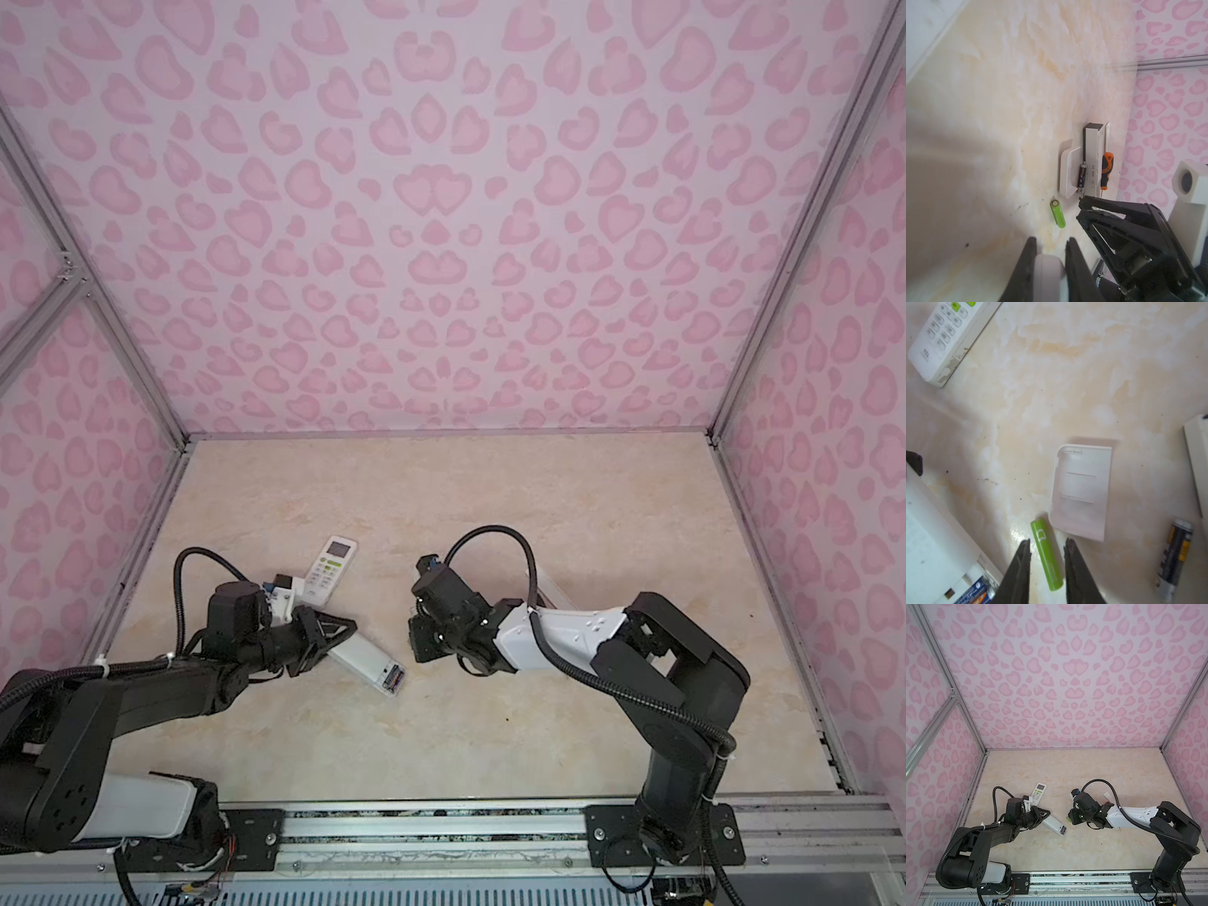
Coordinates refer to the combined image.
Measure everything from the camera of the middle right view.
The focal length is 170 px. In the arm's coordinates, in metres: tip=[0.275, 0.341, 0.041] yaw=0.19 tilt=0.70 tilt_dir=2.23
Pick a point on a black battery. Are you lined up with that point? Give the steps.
Black battery: at (1175, 553)
Spot straight below the gripper: (1059, 533)
Error right in the image ≈ 0.068 m
Error up in the image ≈ -0.001 m
Image right, in the arm's axes = (cos(yaw), sin(yaw)) = (cos(0.19), sin(0.19)) = (0.982, 0.189)
Image up, in the arm's axes = (-sin(yaw), cos(yaw)) = (-0.189, 0.982)
Move = error right * image right + error up * image up = 0.068 * (0.982, 0.189) + (-0.001) * (-0.189, 0.982) = (0.067, 0.012) m
Goal = tip + move = (0.275, 0.341) + (0.067, 0.012) = (0.342, 0.353) m
Distance to move = sqrt(0.067^2 + 0.012^2) = 0.068 m
Lined up (within 0.02 m)? 0.068 >= 0.02, so no
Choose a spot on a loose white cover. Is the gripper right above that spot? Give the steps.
Loose white cover: at (1083, 490)
Spot straight below the gripper: (1059, 533)
Error right in the image ≈ 0.018 m
Error up in the image ≈ 0.029 m
Image right, in the arm's axes = (cos(yaw), sin(yaw)) = (cos(0.19), sin(0.19)) = (0.982, 0.189)
Image up, in the arm's axes = (-sin(yaw), cos(yaw)) = (-0.189, 0.982)
Move = error right * image right + error up * image up = 0.018 * (0.982, 0.189) + 0.029 * (-0.189, 0.982) = (0.012, 0.032) m
Goal = tip + move = (0.275, 0.341) + (0.012, 0.032) = (0.287, 0.373) m
Distance to move = sqrt(0.012^2 + 0.032^2) = 0.034 m
Lined up (within 0.02 m)? 0.034 >= 0.02, so no
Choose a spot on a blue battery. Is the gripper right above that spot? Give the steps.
Blue battery: at (975, 592)
Spot straight below the gripper: (1059, 533)
Error right in the image ≈ -0.056 m
Error up in the image ≈ -0.036 m
Image right, in the arm's axes = (cos(yaw), sin(yaw)) = (cos(0.19), sin(0.19)) = (0.982, 0.189)
Image up, in the arm's axes = (-sin(yaw), cos(yaw)) = (-0.189, 0.982)
Move = error right * image right + error up * image up = -0.056 * (0.982, 0.189) + (-0.036) * (-0.189, 0.982) = (-0.048, -0.046) m
Goal = tip + move = (0.275, 0.341) + (-0.048, -0.046) = (0.227, 0.295) m
Distance to move = sqrt((-0.048)^2 + (-0.046)^2) = 0.066 m
Lined up (within 0.02 m)? 0.066 >= 0.02, so no
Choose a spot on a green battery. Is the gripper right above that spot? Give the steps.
Green battery: at (1046, 553)
Spot straight below the gripper: (1059, 533)
Error right in the image ≈ -0.007 m
Error up in the image ≈ -0.010 m
Image right, in the arm's axes = (cos(yaw), sin(yaw)) = (cos(0.19), sin(0.19)) = (0.982, 0.189)
Image up, in the arm's axes = (-sin(yaw), cos(yaw)) = (-0.189, 0.982)
Move = error right * image right + error up * image up = -0.007 * (0.982, 0.189) + (-0.010) * (-0.189, 0.982) = (-0.005, -0.011) m
Goal = tip + move = (0.275, 0.341) + (-0.005, -0.011) = (0.270, 0.330) m
Distance to move = sqrt((-0.005)^2 + (-0.011)^2) = 0.012 m
Lined up (within 0.02 m)? 0.012 < 0.02, so yes
